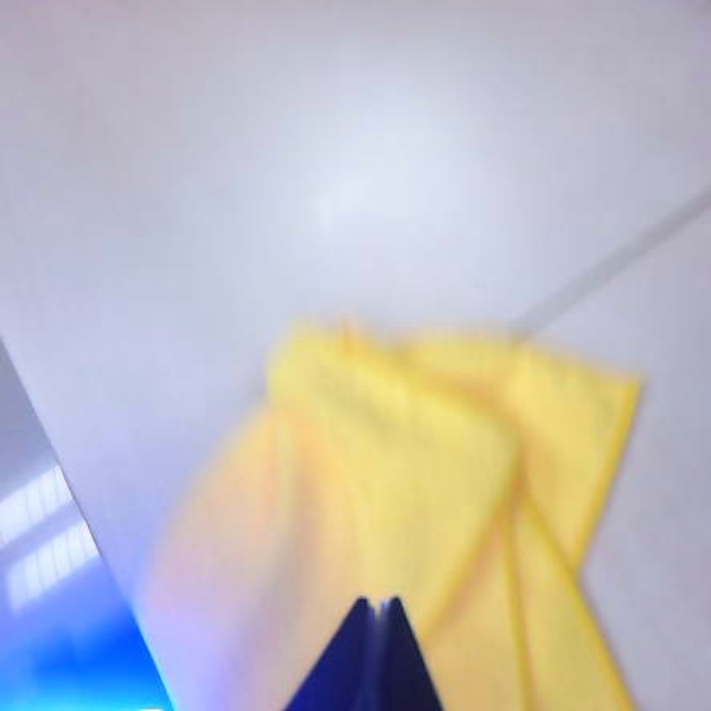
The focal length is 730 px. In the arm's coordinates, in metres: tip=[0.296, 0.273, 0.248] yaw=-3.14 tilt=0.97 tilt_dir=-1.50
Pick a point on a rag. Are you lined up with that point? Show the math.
Rag: at (437, 503)
Going straight down, the gripper lands at: (472, 637)
Offset right in the image ≈ -0.014 m
Offset up in the image ≈ 0.048 m
Image right, in the arm's axes = (cos(yaw), sin(yaw)) = (cos(-3.14), sin(-3.14)) = (-1.000, -0.002)
Image up, in the arm's axes = (-sin(yaw), cos(yaw)) = (0.002, -1.000)
Move = offset right × image right + offset up × image up = -0.014 × (-1.000, -0.002) + 0.048 × (0.002, -1.000) = (0.014, -0.048) m
New position = tip + move = (0.296, 0.273) + (0.014, -0.048) = (0.310, 0.225) m
Distance to move = √(0.014² + (-0.048)²) = 0.050 m
Lined up (within 0.02 m)? 0.050 ≥ 0.02, so no
